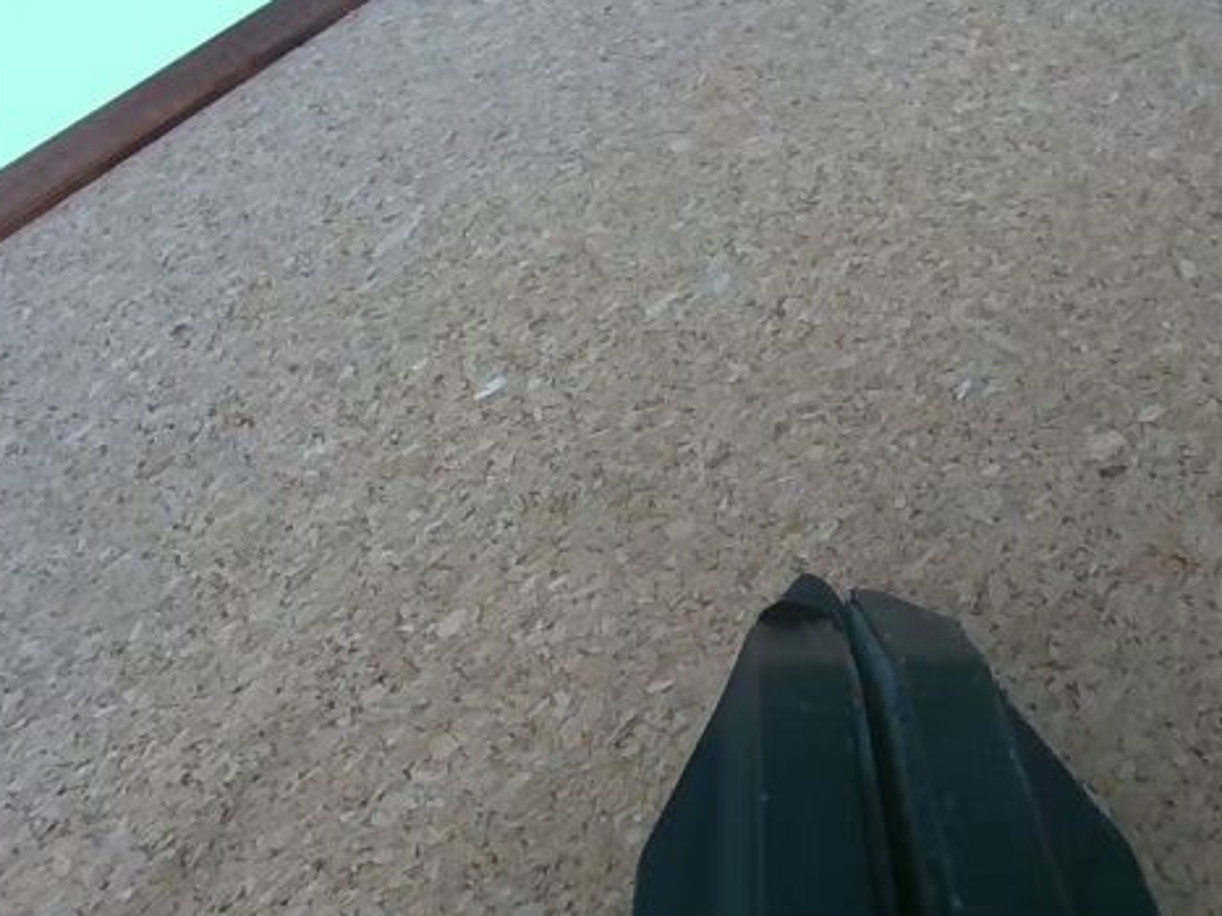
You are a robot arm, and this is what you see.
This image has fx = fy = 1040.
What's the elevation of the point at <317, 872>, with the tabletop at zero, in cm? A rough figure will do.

Its height is 0 centimeters.

